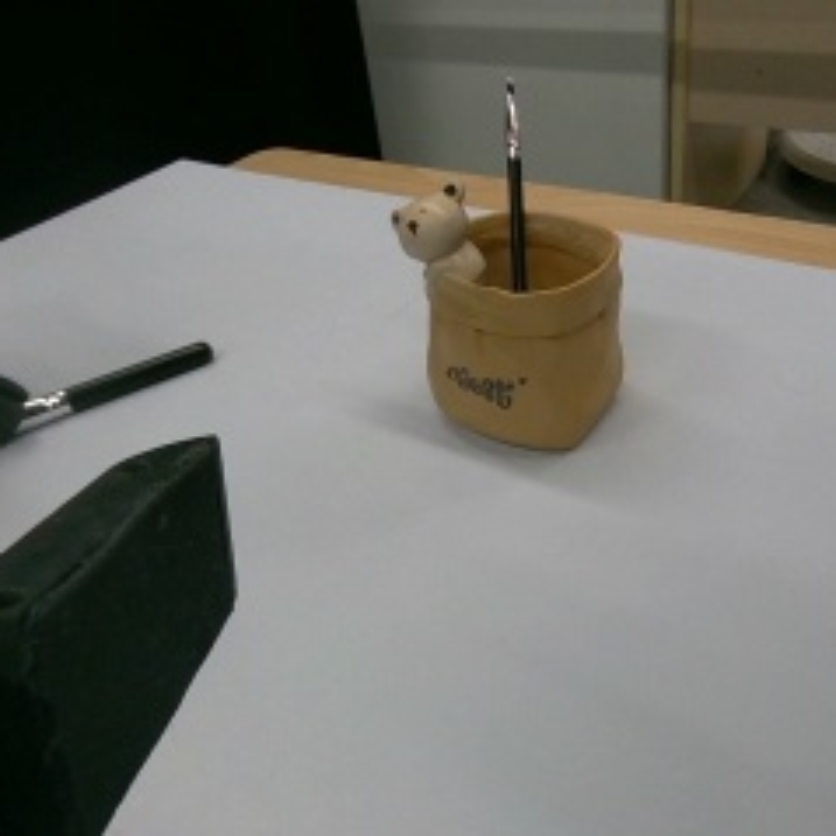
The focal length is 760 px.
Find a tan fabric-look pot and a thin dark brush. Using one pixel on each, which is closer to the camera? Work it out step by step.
Tan fabric-look pot: pixel (522, 351), depth ≈ 28.6 cm
Thin dark brush: pixel (512, 187), depth ≈ 32.0 cm
Compare the depths: 28.6 < 32.0
Closer to the camera: tan fabric-look pot
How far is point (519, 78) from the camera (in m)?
1.588
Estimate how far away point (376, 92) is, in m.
1.802
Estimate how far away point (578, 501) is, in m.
0.294
